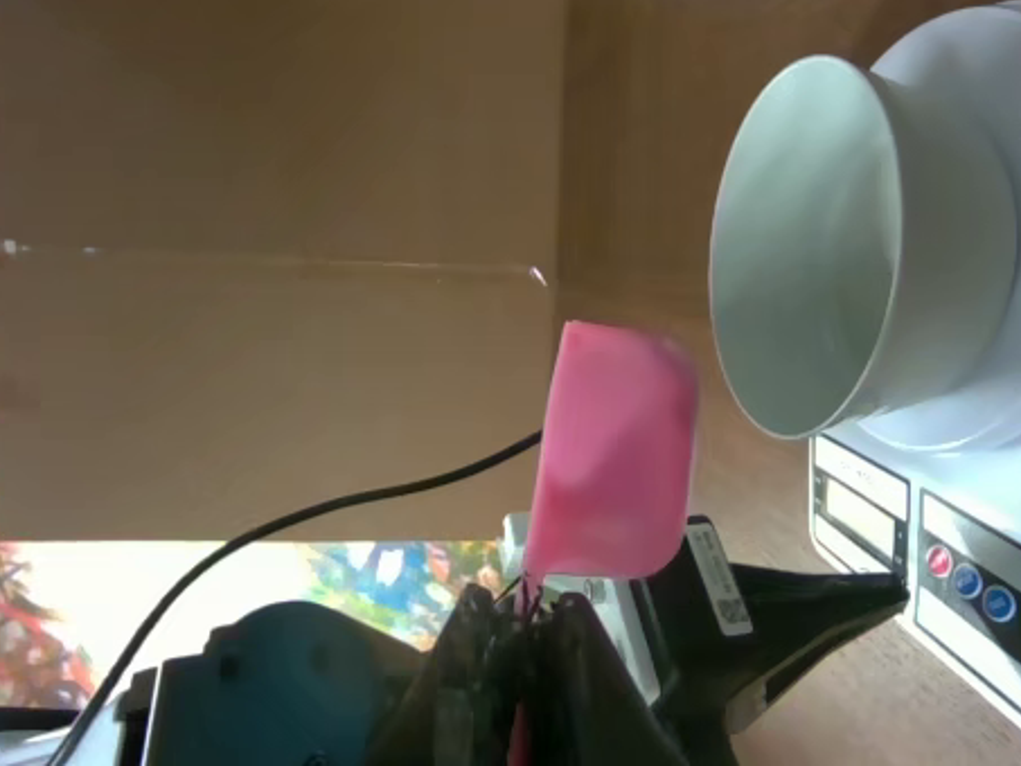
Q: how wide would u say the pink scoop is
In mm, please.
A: 22
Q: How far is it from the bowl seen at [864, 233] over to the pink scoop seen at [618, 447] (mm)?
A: 202
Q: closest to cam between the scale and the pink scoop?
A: pink scoop
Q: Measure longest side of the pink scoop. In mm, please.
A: 36
